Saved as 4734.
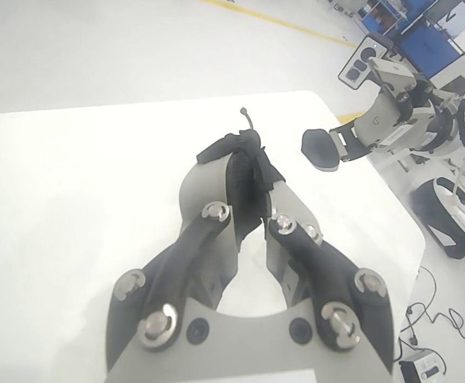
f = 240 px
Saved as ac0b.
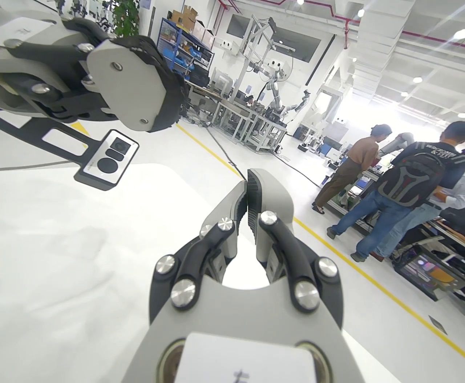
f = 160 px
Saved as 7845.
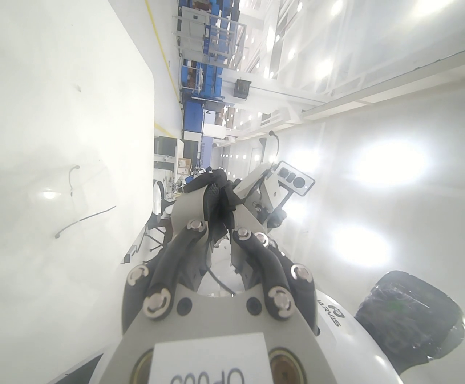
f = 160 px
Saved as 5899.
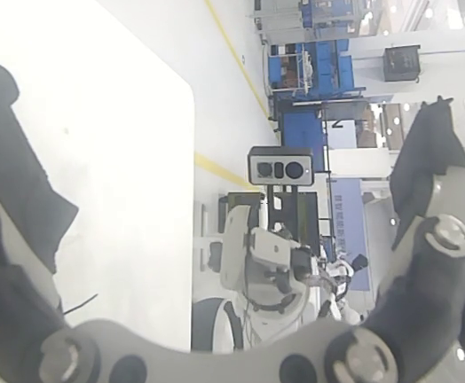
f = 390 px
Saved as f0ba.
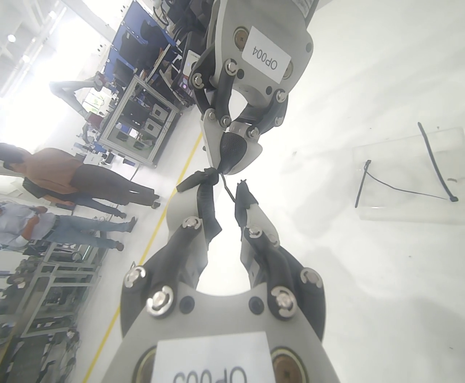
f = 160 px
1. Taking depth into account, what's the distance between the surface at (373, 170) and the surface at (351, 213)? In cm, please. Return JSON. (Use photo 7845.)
{"estimate_cm": 101.7}
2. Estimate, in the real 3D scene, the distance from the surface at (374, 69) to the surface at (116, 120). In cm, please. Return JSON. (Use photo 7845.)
{"estimate_cm": 477.9}
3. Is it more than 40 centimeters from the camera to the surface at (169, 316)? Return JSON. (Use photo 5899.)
{"estimate": true}
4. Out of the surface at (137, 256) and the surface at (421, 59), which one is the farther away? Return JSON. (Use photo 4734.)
{"estimate": "surface at (421, 59)"}
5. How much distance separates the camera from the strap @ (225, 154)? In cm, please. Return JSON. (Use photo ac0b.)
{"estimate_cm": 278.0}
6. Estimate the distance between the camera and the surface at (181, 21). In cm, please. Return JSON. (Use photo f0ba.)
{"estimate_cm": 305.7}
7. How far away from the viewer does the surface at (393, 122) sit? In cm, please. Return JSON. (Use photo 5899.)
{"estimate_cm": 718.5}
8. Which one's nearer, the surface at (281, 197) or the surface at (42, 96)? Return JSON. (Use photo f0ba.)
{"estimate": "surface at (281, 197)"}
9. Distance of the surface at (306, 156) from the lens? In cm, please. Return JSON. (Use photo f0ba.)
{"estimate_cm": 32.9}
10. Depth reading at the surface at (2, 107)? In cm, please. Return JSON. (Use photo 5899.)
{"estimate_cm": 10.8}
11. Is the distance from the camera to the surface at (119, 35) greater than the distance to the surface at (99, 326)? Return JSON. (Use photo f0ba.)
{"estimate": true}
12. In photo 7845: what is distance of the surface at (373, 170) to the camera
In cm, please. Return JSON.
{"estimate_cm": 333.6}
